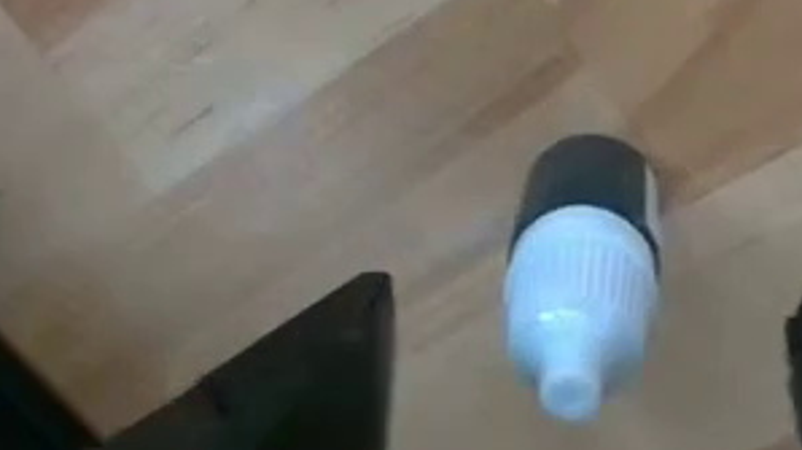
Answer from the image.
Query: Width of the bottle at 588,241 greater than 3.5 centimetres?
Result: Nope
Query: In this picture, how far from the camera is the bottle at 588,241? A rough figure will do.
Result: About 10 centimetres.
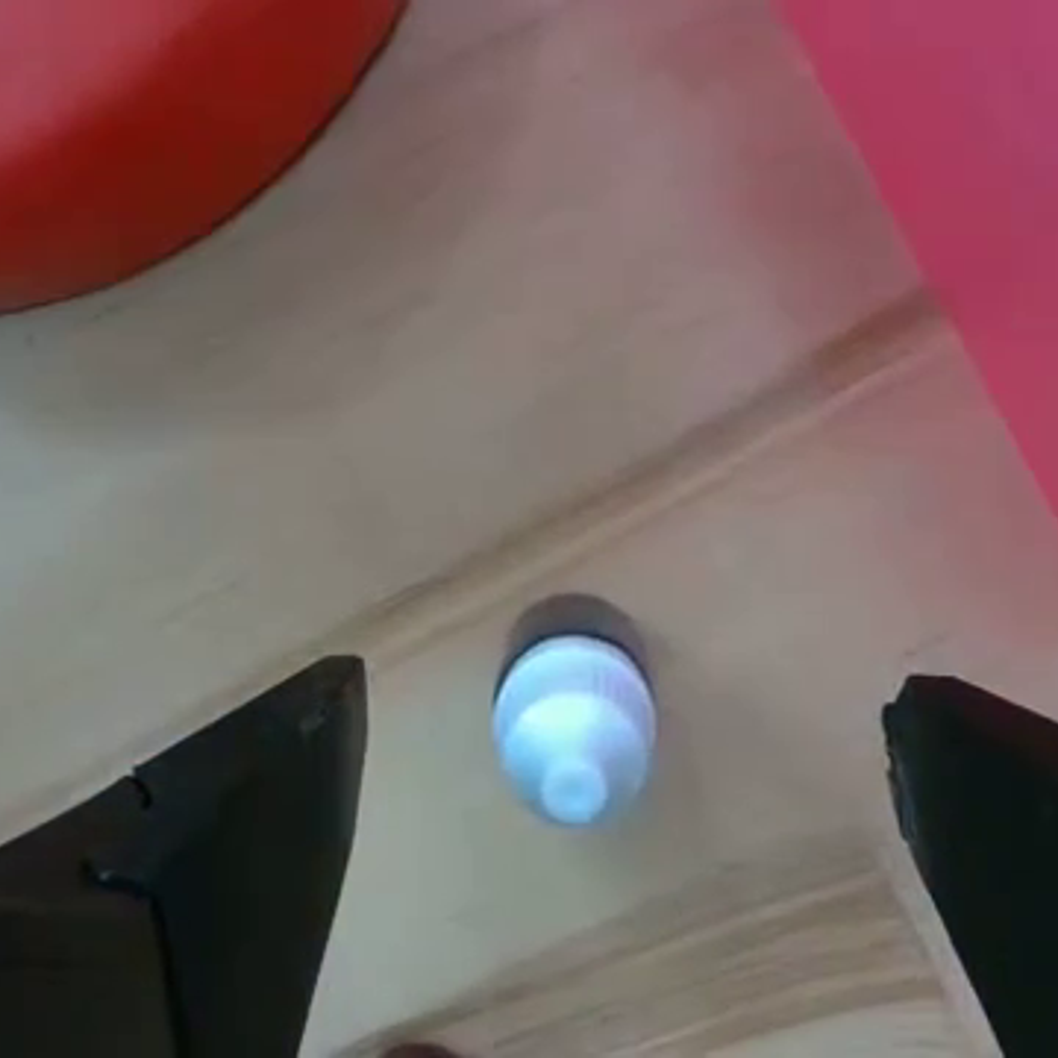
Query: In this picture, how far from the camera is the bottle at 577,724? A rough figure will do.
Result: About 11 centimetres.
